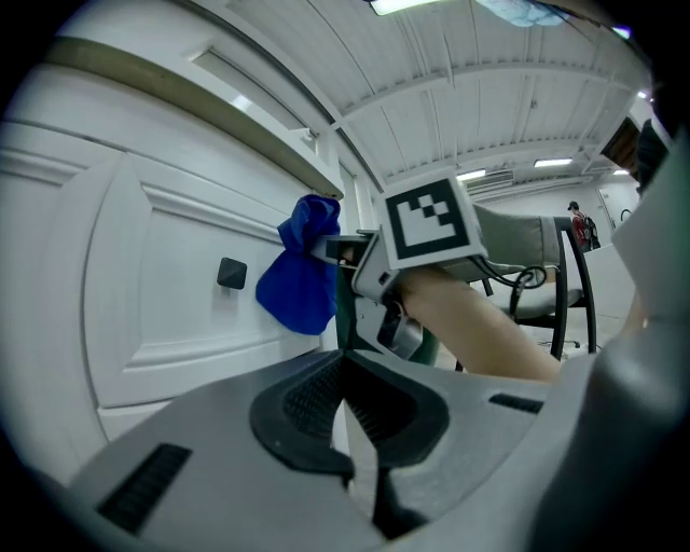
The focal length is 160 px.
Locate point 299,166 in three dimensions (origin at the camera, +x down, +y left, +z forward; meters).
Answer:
(-0.199, 0.087, 0.266)

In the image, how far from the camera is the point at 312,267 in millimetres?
203

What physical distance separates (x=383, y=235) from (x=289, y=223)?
112 mm

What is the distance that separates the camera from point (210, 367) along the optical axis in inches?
4.78

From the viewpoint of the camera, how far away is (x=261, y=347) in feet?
0.587

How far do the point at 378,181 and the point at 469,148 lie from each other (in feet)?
6.531

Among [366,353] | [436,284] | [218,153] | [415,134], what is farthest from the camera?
[415,134]

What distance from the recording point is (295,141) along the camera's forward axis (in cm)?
23.6

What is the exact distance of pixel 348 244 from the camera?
0.165 metres

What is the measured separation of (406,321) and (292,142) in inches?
12.63

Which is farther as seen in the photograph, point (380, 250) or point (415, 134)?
point (415, 134)

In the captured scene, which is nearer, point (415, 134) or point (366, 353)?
point (366, 353)

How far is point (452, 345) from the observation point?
0.381 feet

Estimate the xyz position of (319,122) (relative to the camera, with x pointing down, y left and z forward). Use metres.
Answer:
(-1.907, 0.332, 1.605)

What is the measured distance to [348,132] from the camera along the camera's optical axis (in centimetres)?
190.5

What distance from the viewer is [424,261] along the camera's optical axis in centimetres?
10.7

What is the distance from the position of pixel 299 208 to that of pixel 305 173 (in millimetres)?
173
